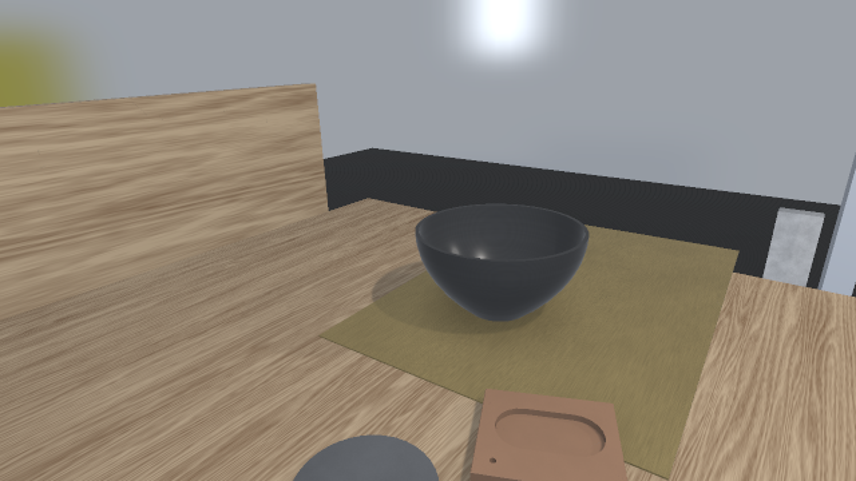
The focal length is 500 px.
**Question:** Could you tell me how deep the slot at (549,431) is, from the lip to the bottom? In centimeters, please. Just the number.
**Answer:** 0.5

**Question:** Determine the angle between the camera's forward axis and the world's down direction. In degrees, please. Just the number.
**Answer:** 69

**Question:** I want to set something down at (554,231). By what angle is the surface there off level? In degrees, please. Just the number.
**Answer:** 75

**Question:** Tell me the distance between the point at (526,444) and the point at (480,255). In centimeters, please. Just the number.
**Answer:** 24.6

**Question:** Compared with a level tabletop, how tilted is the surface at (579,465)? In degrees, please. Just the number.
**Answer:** 0

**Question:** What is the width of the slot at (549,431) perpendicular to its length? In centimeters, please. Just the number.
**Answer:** 3.7

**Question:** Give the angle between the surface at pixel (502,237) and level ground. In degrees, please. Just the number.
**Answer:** 64

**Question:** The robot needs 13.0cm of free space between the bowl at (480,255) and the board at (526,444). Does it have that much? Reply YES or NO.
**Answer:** NO

